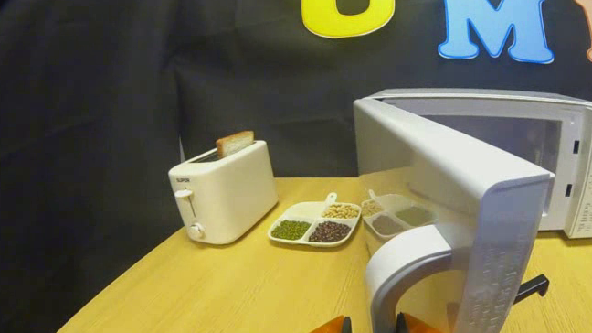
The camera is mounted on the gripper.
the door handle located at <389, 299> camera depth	10.8 cm.
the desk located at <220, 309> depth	33.6 cm.
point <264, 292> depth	36.5 cm.
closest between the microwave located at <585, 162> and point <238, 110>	The microwave located at <585, 162>.
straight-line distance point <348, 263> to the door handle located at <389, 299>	31.0 cm.
